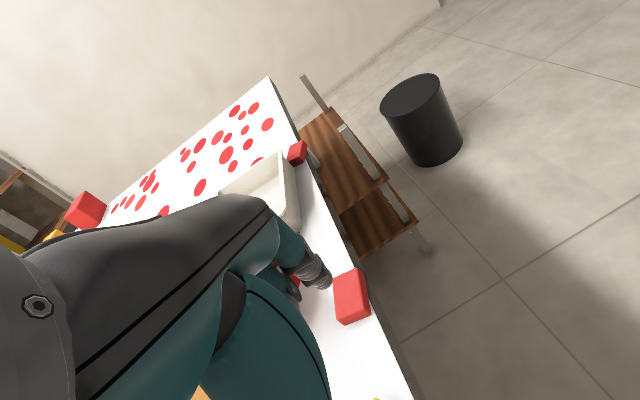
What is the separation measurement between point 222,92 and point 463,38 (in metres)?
1.65

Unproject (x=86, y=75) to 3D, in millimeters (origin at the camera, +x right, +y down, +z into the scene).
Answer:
(-1531, -816, 2329)

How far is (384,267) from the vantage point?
1.38 m

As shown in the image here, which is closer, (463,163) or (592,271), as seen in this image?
(592,271)

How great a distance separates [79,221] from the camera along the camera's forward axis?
1.17 metres

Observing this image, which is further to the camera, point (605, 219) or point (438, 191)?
point (438, 191)

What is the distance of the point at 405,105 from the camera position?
143.6 centimetres

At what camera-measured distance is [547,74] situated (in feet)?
5.09

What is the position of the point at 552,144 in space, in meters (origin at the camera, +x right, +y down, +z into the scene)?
(0.855, -0.204, 1.306)

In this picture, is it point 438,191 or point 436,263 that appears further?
point 438,191

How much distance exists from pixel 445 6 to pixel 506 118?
4.977ft

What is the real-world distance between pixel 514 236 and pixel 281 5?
206.9cm

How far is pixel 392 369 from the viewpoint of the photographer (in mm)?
321

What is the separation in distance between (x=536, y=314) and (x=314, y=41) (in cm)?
222.4

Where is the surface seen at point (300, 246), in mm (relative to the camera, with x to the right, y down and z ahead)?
(-9, 22, 169)

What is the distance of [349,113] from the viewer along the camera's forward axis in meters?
2.37

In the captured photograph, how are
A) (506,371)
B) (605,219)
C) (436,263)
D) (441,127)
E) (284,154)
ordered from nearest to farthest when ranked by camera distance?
(284,154) < (506,371) < (605,219) < (436,263) < (441,127)

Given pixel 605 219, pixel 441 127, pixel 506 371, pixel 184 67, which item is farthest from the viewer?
pixel 184 67

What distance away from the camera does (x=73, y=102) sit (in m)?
2.40

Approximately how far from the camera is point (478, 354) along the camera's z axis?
998 millimetres

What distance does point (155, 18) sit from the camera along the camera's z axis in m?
2.25

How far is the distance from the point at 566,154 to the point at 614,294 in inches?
21.12

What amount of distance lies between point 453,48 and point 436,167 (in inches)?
39.61
